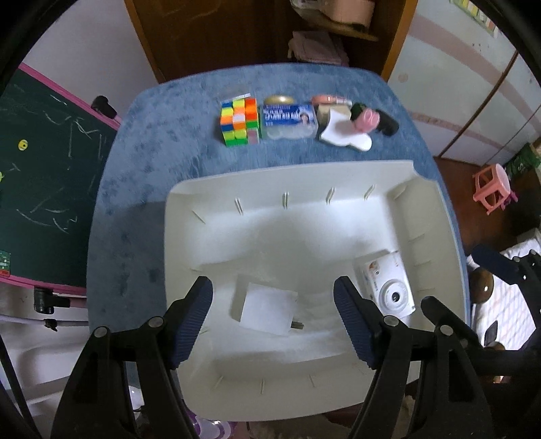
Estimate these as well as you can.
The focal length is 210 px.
Tell me if point (127, 213) is farther away than point (366, 315). True or false? true
How much distance separates the camera from point (189, 68), in cm? Reply in plain English. From the viewpoint of this photo, point (189, 68) is 97.7 centimeters away.
Point (291, 82) from point (346, 58), distance, in cm? Reply in plain English. A string stretched from point (291, 82) to point (346, 58) would measure 68.7 centimeters.
How far is point (291, 82) from me, looking through this camera, in cm? Reply in plain English. Point (291, 82) sits 35.1 centimeters from the camera.
Please report the distance between the lens and point (346, 58). In cm, please. Reply in plain English. Looking through the camera, point (346, 58) is about 70.1 centimeters away.
